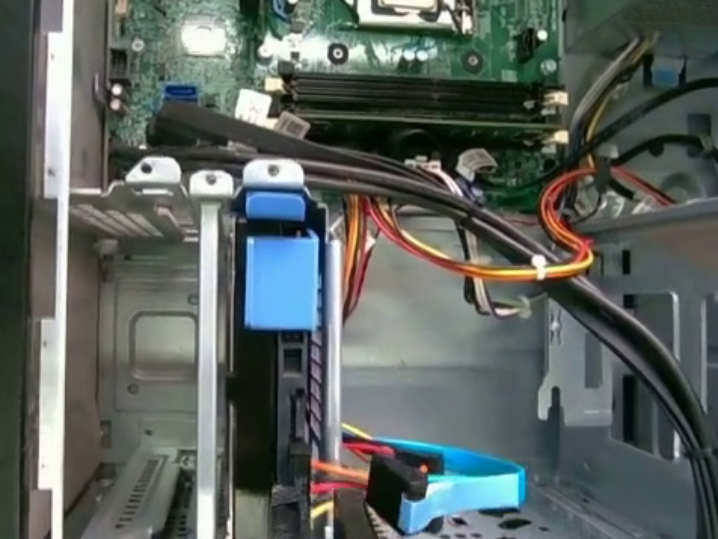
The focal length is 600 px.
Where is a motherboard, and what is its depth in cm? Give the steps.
Location: (398, 27)
Opposite edges: (107, 56), (558, 56)
Span in the image = 558 − 107 = 451 px
Actual span ≈ 24.4 cm
Distance from the camera = focal length × actual span / span in the image = 600 × 24.4 / 451 = 32.5 cm
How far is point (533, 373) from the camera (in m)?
0.34
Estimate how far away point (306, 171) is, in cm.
24.3
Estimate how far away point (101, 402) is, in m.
0.31
